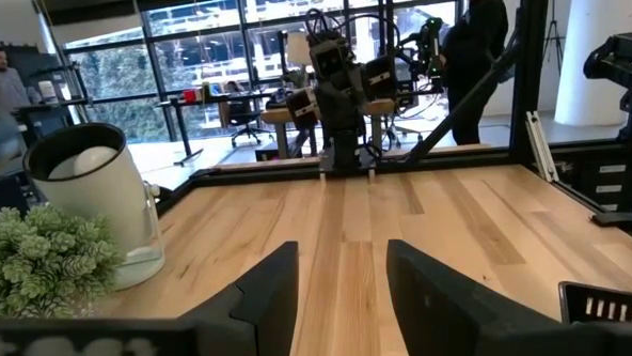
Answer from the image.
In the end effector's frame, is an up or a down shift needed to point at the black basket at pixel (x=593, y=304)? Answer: Down.
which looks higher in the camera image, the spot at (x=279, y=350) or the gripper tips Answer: The gripper tips.
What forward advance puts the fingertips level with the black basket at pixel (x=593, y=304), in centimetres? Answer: 13.0cm.
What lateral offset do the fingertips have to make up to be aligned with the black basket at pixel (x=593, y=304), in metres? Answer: 0.210m to the right.
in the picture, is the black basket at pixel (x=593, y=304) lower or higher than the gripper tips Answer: Lower.
